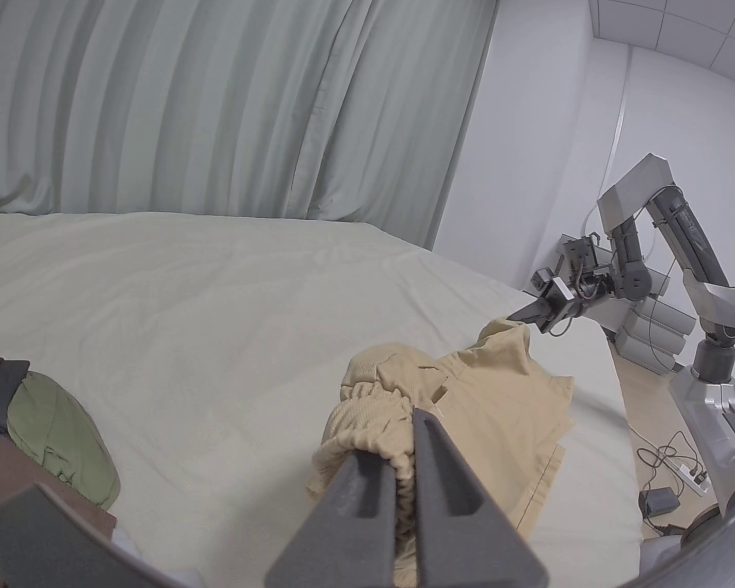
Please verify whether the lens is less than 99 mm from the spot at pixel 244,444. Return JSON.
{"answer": false}

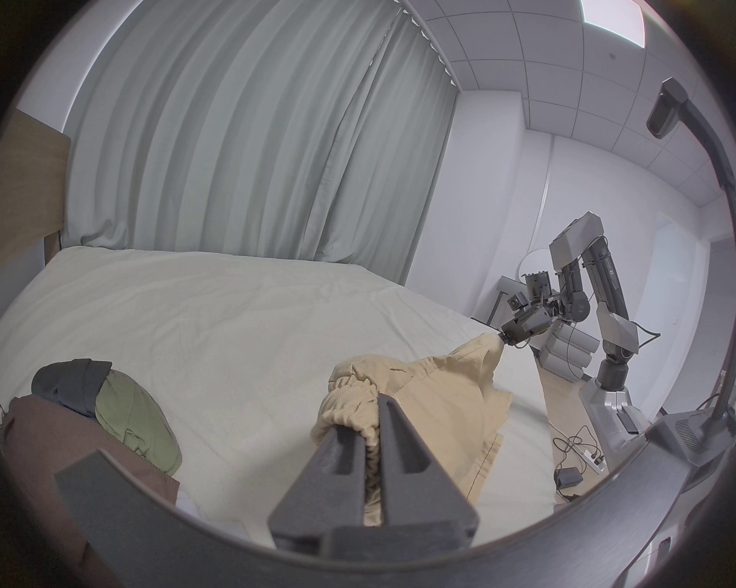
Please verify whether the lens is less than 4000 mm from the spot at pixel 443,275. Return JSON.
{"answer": true}

